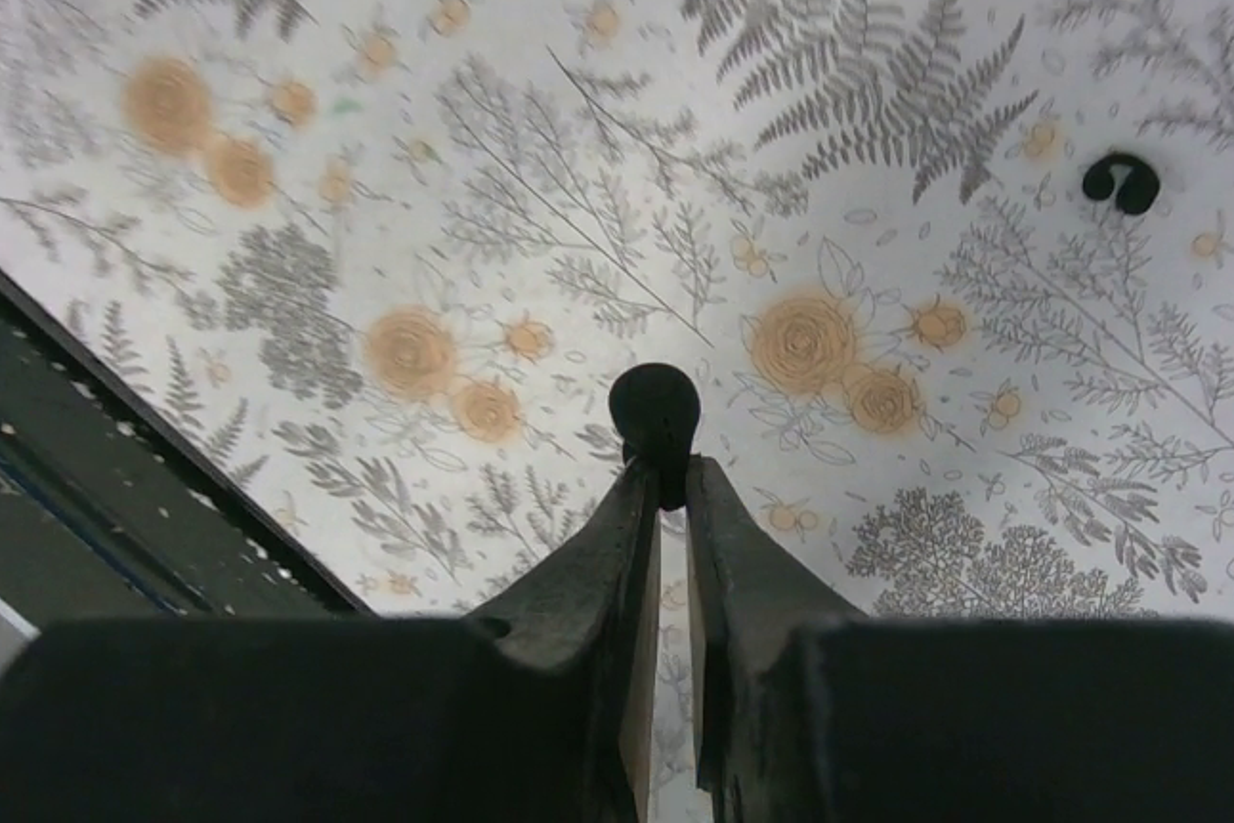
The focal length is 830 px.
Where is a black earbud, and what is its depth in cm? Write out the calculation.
Position in the image: (1139, 188)
Opposite edges: (1089, 168), (1157, 195)
Span in pixels = √((1157 − 1089)² + (195 − 168)²) = 73 px
True span ≈ 2.6 cm
Distance = focal length × true span / span in pixels = 830 × 2.6 / 73 = 29.6 cm
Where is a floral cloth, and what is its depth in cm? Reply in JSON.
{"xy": [398, 165], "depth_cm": 34.6}
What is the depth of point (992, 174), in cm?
32.5
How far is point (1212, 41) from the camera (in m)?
0.308
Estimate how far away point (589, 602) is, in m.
0.082
